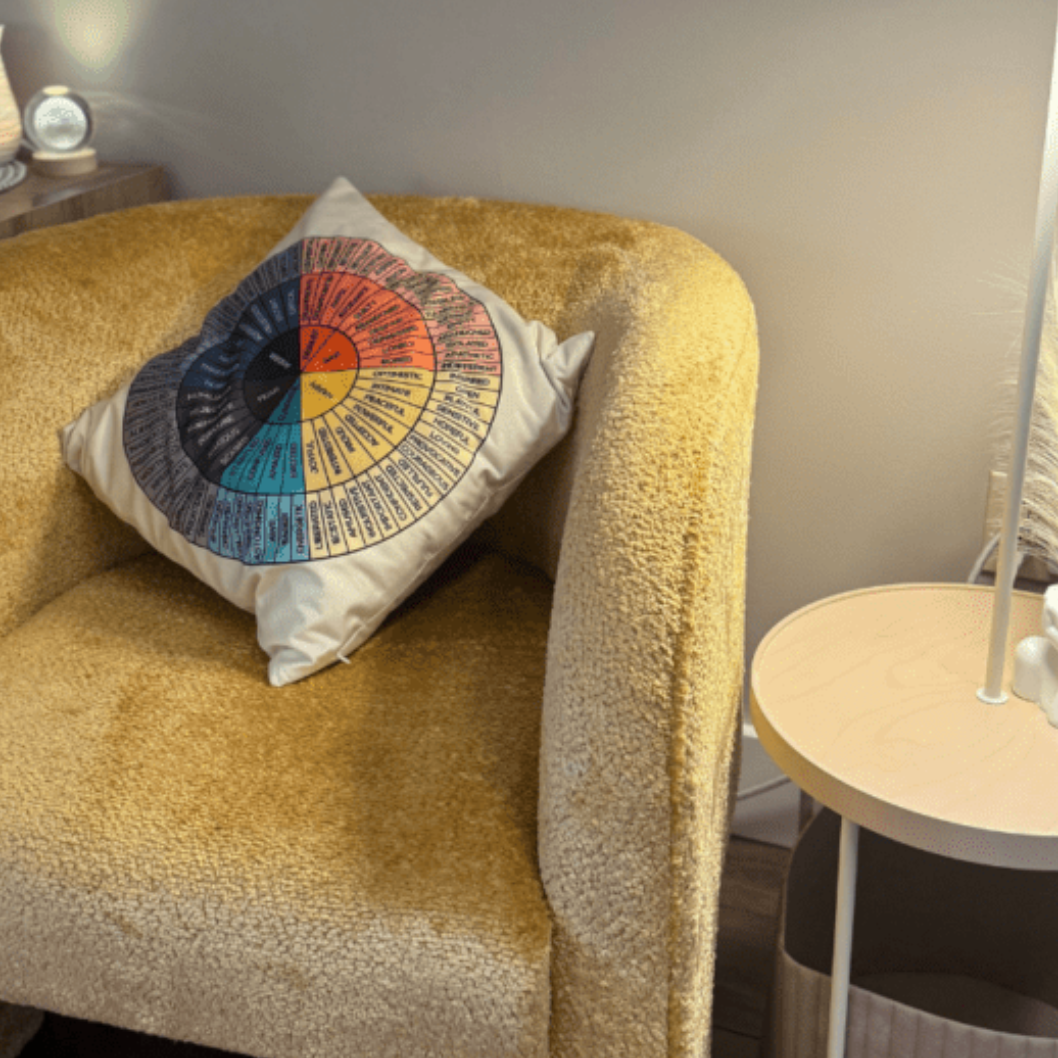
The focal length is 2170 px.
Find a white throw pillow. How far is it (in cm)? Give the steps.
Location: (331, 431)
Edges: (152, 542), (515, 313)
Size in pixels = sqrt((515 - 152)^2 + (542 - 313)^2) = 429 px
Physical size ≈ 32.3 cm
Depth = focal length * physical size / size in pixels = 2170 * 32.3 / 429 = 163.4 cm
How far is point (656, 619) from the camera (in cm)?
133.4
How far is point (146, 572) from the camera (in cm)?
173.9
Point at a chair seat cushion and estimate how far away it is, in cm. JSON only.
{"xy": [219, 830], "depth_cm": 142.0}
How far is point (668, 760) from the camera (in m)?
1.328
